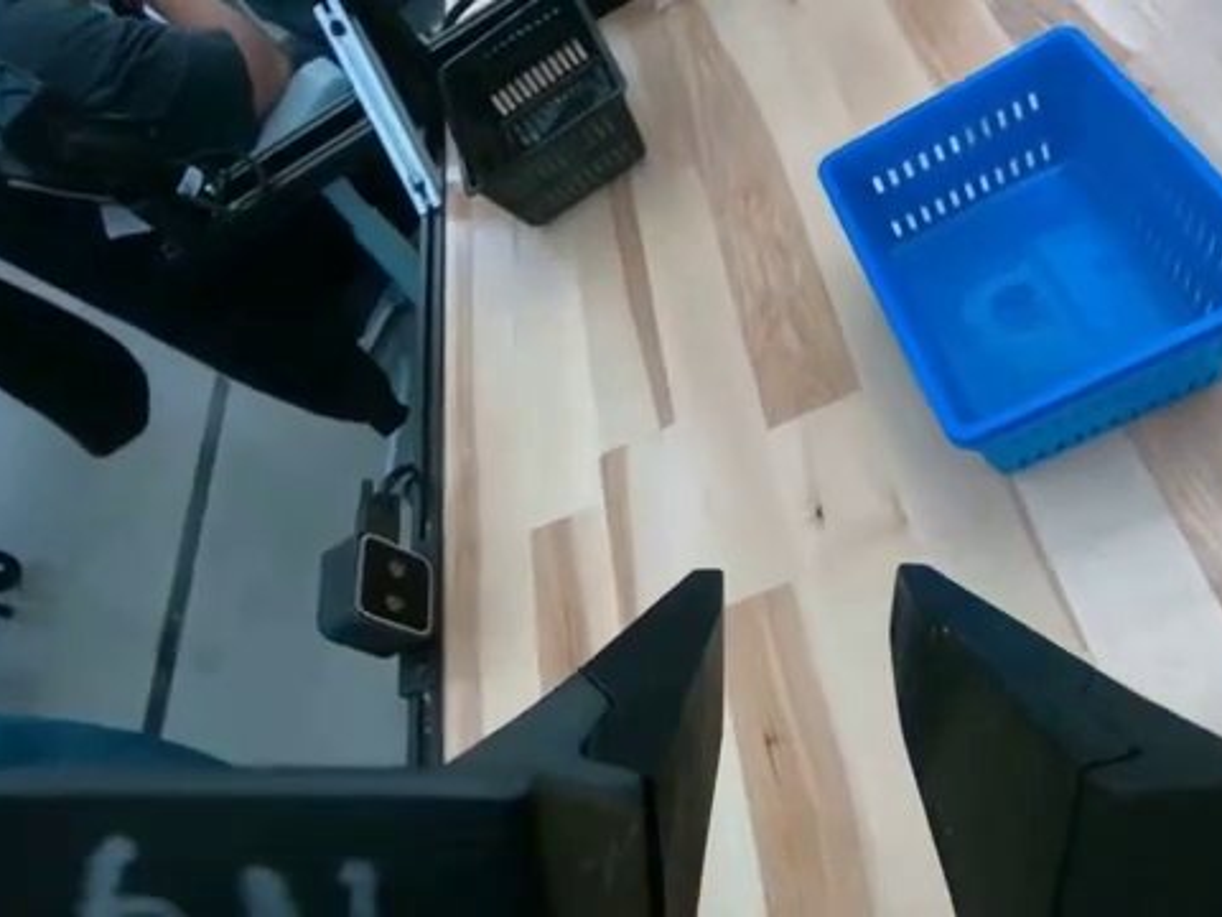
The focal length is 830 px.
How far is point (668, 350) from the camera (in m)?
0.433
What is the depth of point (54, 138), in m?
0.651
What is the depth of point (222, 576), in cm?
199.1
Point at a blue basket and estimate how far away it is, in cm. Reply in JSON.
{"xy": [1080, 271], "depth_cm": 34.4}
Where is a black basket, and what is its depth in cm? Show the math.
Location: (507, 131)
Opposite edges: (454, 135), (622, 81)
Apparent span = √((622 - 454)² + (135 - 81)²) = 176 px
Physical span ≈ 12.2 cm
Distance from the camera = focal length · physical span / apparent span = 830 · 12.2 / 176 = 57.5 cm
